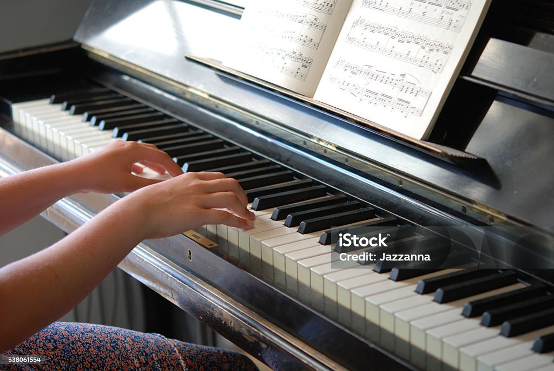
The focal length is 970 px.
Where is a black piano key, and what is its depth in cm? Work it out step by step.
Position in the image: (474, 286)
Edge pixels: (433, 299), (516, 275)
Apparent size = √((516 − 433)² + (299 − 275)²) = 86 px
Real size ≈ 8.4 cm
Depth = focal length × real size ÷ apparent size = 970 × 8.4 ÷ 86 = 94.7 cm
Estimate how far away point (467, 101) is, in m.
1.076
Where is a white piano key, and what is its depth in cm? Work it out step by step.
Position in the image: (436, 308)
Edge pixels: (395, 322), (522, 285)
Apparent size = √((522 − 395)² + (322 − 285)²) = 132 px
Real size ≈ 12.5 cm
Depth = focal length × real size ÷ apparent size = 970 × 12.5 ÷ 132 = 91.9 cm
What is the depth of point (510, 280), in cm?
96.9
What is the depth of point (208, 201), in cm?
104.2
